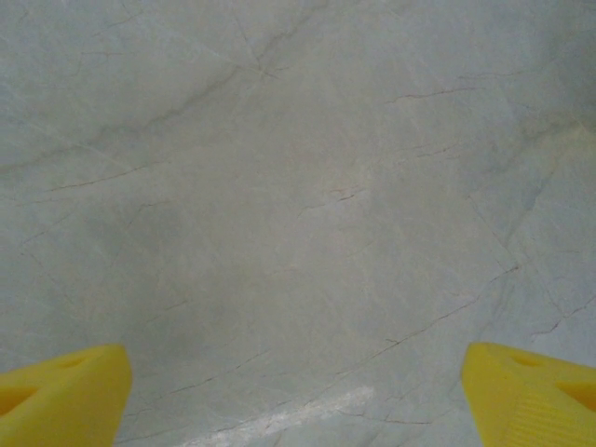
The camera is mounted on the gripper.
(1) In this image, which is closer: the point at column 141, row 68 or the point at column 507, row 220?
Options: the point at column 141, row 68 | the point at column 507, row 220
Solution: the point at column 141, row 68
(2) What is the distance between the camera and the point at column 70, row 182 (inches)? Round it.
Solution: 5 inches
(3) Checking: how far is the point at column 211, row 431 from my camera right now?
Options: 10 inches | 3 inches | 18 inches | 6 inches
Solution: 6 inches
(4) For this image, determine the depth of the point at column 56, row 162.
Options: 1 inch | 3 inches | 5 inches
Solution: 5 inches
